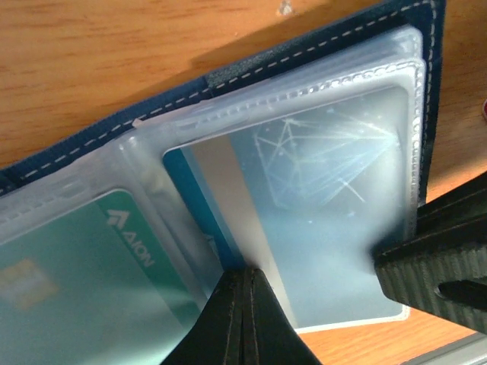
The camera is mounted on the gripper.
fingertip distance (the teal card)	4 centimetres
